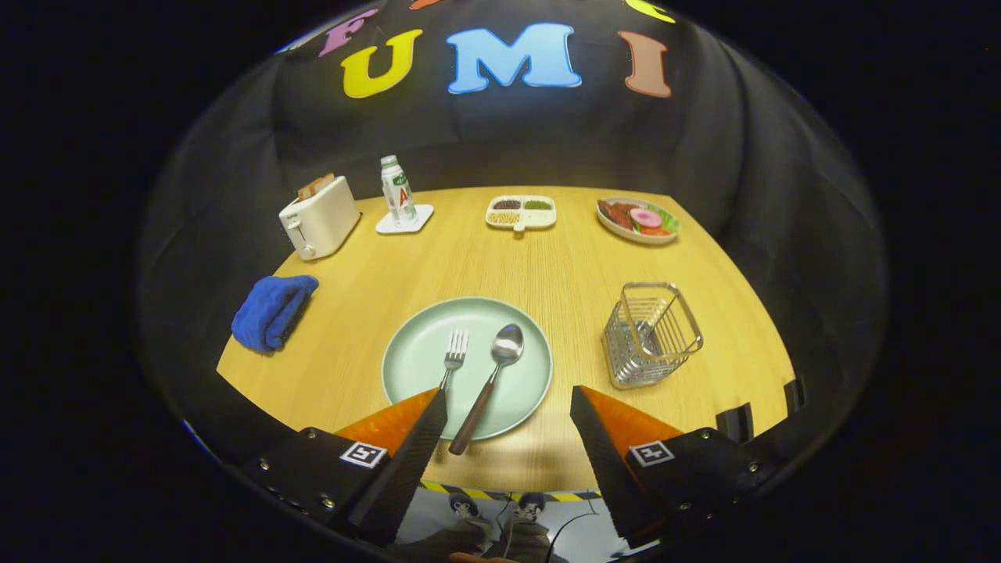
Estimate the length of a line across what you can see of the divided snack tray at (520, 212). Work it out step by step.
True size ≈ 15.7 cm
Opposite edges: (486, 213), (556, 213)
Apparent size = 556 - 486 = 70 px
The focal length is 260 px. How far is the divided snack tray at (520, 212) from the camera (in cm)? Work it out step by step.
Distance from the camera = focal length · true size / apparent size = 260 · 15.7 / 70 = 58.3 cm
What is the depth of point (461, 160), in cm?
65.1
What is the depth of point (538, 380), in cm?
25.7
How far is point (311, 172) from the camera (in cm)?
67.2
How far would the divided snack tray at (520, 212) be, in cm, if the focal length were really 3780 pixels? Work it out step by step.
Distance from the camera = focal length · true size / apparent size = 3780 · 15.7 / 70 = 847.8 cm
